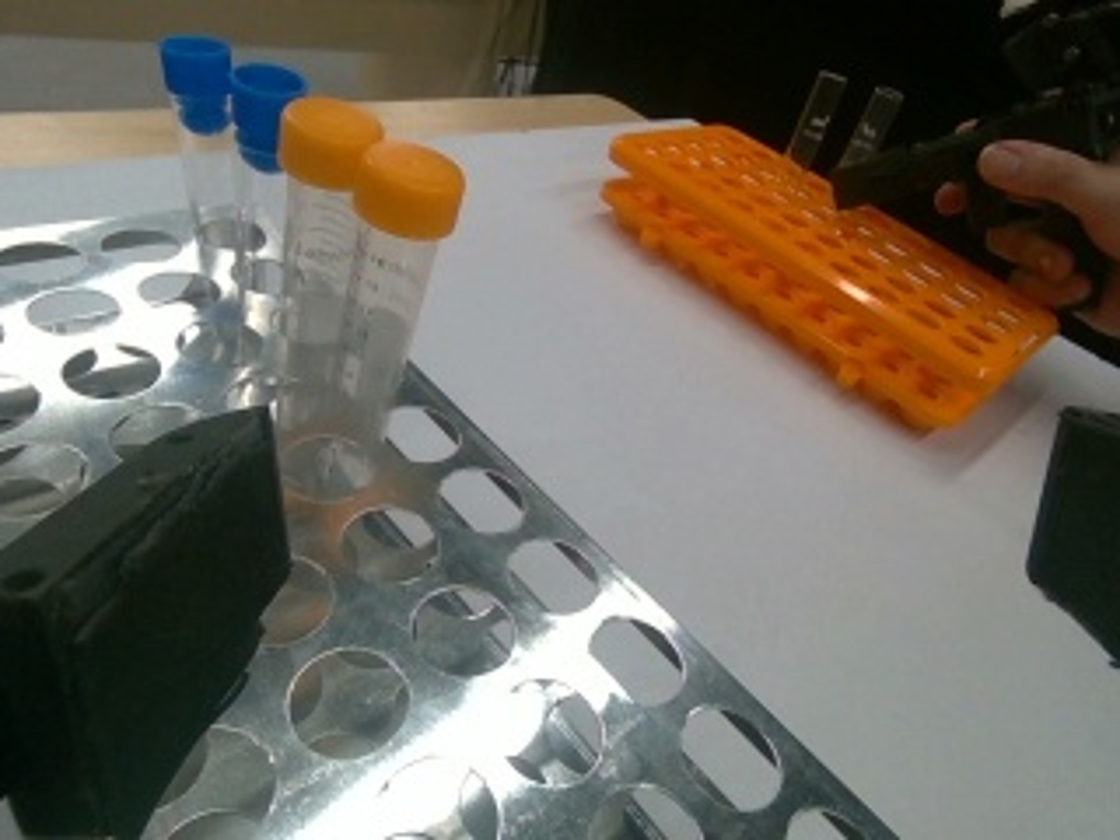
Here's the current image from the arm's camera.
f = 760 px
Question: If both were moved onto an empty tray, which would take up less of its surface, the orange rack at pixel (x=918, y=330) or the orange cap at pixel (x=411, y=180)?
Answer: The orange cap.

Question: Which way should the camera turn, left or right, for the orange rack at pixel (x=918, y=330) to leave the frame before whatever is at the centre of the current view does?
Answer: Left.

